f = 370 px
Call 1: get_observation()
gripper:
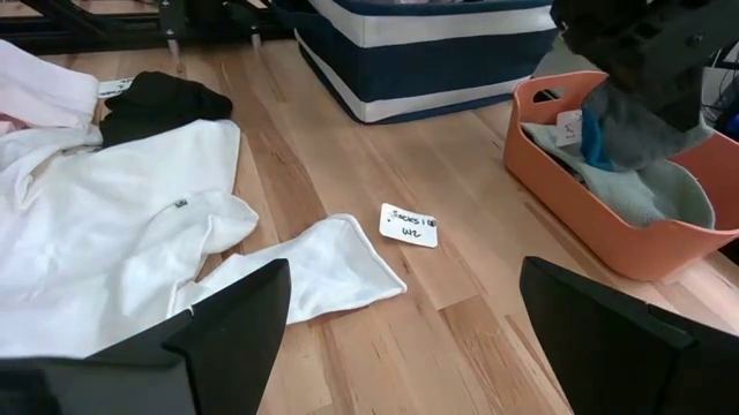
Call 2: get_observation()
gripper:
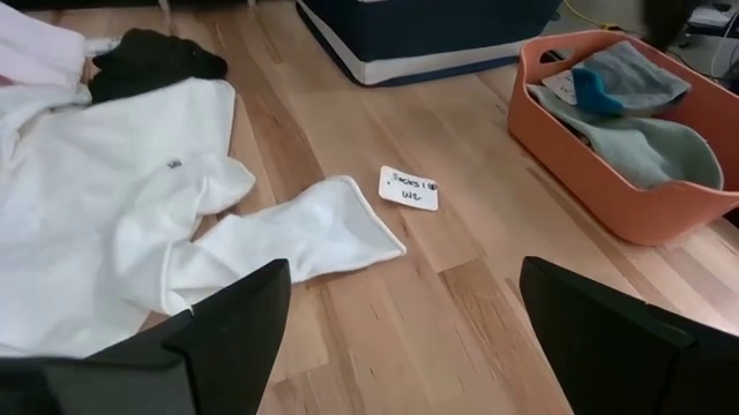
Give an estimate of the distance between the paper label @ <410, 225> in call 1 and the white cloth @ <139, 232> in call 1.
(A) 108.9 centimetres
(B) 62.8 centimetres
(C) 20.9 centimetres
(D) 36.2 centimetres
(C) 20.9 centimetres
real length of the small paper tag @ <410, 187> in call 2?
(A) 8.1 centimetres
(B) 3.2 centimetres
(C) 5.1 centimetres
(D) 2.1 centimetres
(C) 5.1 centimetres
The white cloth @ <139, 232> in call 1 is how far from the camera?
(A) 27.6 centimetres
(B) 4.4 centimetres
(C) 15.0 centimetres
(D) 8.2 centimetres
(A) 27.6 centimetres
